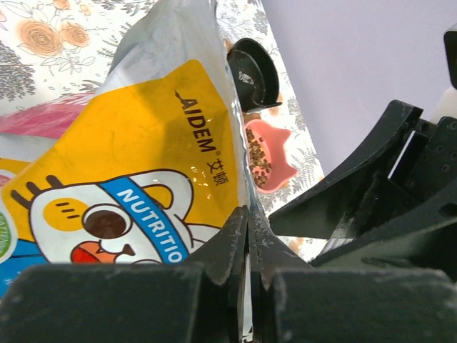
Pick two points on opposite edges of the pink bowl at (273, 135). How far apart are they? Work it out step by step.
Real size ~ 11.7 cm
Edge pixels: (266, 123), (279, 187)
Size in pixels = sqrt((279 - 266)**2 + (187 - 123)**2) = 65 px
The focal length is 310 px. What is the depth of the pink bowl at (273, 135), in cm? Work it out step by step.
Depth = focal length * real size / size in pixels = 310 * 11.7 / 65 = 55.8 cm
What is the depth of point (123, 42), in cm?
14.9
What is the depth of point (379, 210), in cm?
20.3
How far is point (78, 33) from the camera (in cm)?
37.0
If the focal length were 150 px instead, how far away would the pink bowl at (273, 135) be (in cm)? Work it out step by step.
Depth = focal length * real size / size in pixels = 150 * 11.7 / 65 = 27.0 cm
